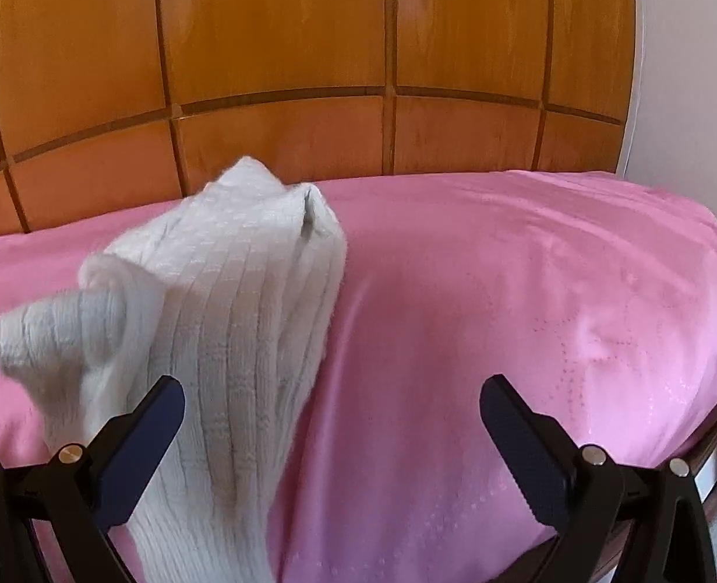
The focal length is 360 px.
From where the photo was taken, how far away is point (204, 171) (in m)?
0.55

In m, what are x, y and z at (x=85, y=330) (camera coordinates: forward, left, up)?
(0.145, 0.140, -0.023)

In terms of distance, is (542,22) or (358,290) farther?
(542,22)

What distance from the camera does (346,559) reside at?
6.66 inches

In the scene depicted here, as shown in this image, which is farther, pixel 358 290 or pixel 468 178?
pixel 468 178

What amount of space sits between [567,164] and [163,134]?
0.88 meters

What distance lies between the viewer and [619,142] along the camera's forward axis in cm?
72.5

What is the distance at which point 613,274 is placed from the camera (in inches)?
15.28

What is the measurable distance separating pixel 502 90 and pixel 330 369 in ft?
2.05

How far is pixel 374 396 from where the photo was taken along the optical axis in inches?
10.21

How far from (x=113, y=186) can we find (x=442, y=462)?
644mm

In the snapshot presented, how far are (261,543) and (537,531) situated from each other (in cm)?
17.3

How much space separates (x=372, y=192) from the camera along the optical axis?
1.868 feet

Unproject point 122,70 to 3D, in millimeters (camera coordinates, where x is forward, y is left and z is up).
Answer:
(393, 370, 350)

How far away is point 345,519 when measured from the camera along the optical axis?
0.19m

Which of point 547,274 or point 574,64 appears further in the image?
point 574,64

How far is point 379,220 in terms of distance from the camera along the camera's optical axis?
473mm

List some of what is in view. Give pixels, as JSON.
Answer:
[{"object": "garment", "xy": [226, 332]}, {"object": "white wall", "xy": [691, 64]}]
